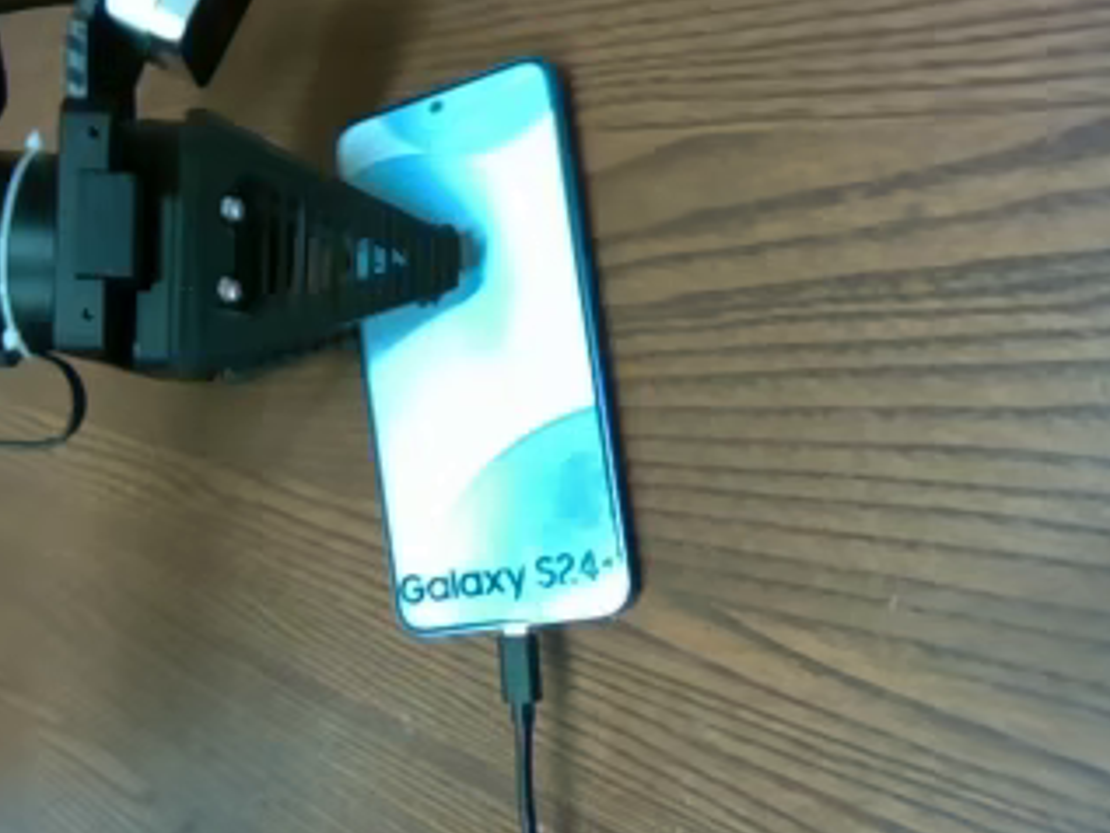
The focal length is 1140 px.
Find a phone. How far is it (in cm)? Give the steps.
Position in the image: (481, 358)
Opposite edges: (445, 89), (519, 623)
Apparent span = √((519 − 445)² + (623 − 89)²) = 539 px
True span ≈ 15.9 cm
Depth = focal length × true span ÷ apparent span = 1140 × 15.9 ÷ 539 = 33.6 cm
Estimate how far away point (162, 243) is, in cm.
29.2
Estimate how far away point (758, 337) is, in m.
0.28
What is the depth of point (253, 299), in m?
0.30
